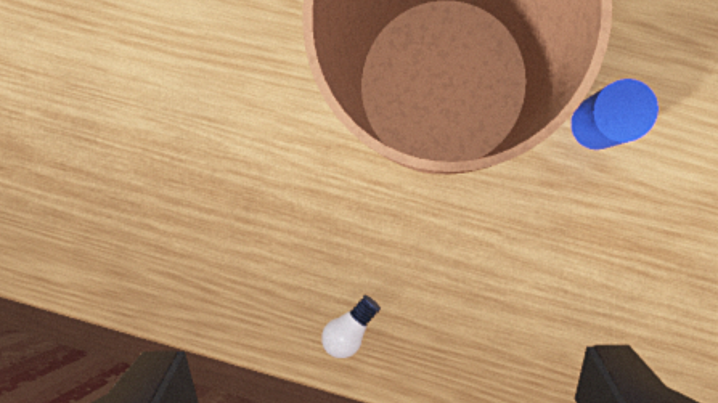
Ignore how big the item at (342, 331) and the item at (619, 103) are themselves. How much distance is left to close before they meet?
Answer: 131 millimeters
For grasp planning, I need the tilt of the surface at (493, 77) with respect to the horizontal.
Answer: 0°
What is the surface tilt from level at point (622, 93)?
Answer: 0°
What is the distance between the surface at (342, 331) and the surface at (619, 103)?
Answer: 166 millimeters
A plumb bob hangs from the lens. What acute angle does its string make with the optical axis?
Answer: 8°
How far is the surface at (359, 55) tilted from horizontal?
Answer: 86°
